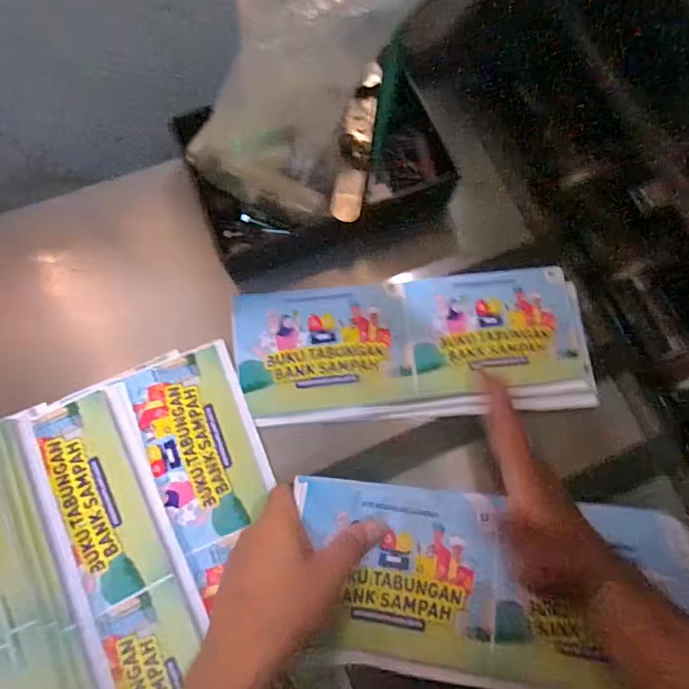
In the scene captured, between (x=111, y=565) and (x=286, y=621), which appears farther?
(x=111, y=565)

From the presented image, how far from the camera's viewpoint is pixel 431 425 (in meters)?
0.434

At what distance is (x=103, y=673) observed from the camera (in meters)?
0.342

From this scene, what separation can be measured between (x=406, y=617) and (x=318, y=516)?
0.312 feet

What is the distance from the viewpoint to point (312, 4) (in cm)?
32.7

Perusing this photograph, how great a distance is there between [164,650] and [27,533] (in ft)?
0.414

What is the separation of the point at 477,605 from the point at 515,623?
30 mm

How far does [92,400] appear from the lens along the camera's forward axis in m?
0.401

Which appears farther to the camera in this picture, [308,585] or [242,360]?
[242,360]

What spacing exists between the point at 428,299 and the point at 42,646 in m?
0.379

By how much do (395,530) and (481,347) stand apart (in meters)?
0.174

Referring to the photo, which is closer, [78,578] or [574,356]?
[78,578]

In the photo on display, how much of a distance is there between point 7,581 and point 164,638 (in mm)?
111

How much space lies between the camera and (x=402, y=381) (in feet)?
1.399

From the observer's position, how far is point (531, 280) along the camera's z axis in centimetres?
44.6

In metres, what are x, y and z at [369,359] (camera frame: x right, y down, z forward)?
(0.023, 0.013, 0.430)

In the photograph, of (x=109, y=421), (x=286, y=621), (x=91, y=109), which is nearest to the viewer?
(x=286, y=621)

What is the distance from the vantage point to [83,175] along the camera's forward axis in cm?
71.4

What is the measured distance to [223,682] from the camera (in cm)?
29.6

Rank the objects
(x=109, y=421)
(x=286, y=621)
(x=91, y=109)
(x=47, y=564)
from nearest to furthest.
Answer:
1. (x=286, y=621)
2. (x=47, y=564)
3. (x=109, y=421)
4. (x=91, y=109)

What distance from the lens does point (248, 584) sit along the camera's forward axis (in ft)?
1.059

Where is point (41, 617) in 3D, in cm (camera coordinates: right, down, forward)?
(-20.0, 18.0, 34.0)

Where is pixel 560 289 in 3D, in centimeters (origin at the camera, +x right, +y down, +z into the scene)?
(20.4, -5.2, 44.4)
